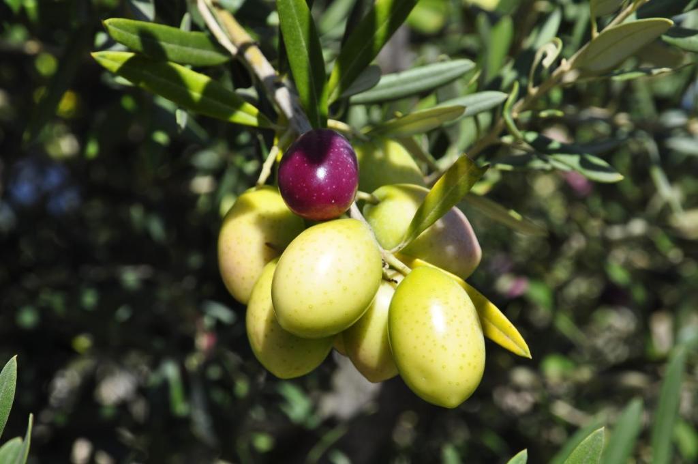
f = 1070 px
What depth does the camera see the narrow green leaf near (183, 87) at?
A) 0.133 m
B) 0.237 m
B) 0.237 m
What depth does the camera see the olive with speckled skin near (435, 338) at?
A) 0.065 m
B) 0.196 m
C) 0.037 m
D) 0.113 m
B) 0.196 m
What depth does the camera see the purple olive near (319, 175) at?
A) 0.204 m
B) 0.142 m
A) 0.204 m
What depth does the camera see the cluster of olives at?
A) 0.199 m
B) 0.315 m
A) 0.199 m
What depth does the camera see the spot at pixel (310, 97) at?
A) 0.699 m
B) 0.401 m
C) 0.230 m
C) 0.230 m
